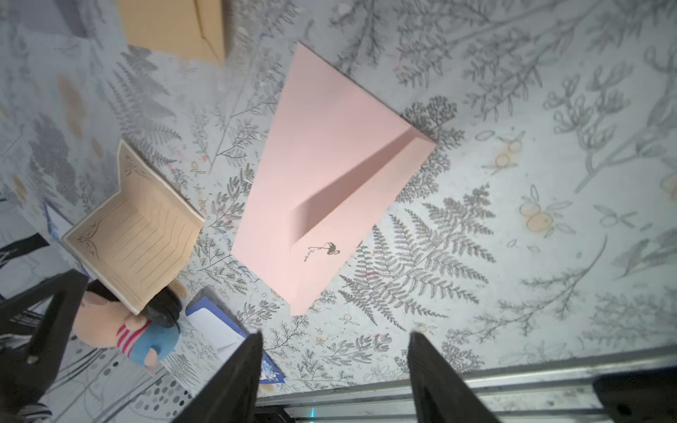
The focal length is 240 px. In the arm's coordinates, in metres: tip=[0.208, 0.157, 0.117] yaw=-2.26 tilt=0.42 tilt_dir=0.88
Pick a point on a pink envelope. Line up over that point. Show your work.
Pink envelope: pixel (329, 175)
Where the gripper would land: (393, 221)
Offset right in the picture ≈ -0.054 m
Offset up in the picture ≈ 0.028 m
Picture right, in the arm's axes = (cos(yaw), sin(yaw)) = (cos(-2.26), sin(-2.26)) = (-0.636, -0.772)
Picture up, in the arm's axes = (-sin(yaw), cos(yaw)) = (0.772, -0.636)
Move = offset right × picture right + offset up × picture up = -0.054 × (-0.636, -0.772) + 0.028 × (0.772, -0.636) = (0.056, 0.024) m
Goal = tip + move = (0.208, 0.157) + (0.056, 0.024) = (0.264, 0.181) m
Length of the move = √(0.056² + 0.024²) = 0.061 m
Lined up before moving (within 0.02 m)? 0.061 ≥ 0.02, so no
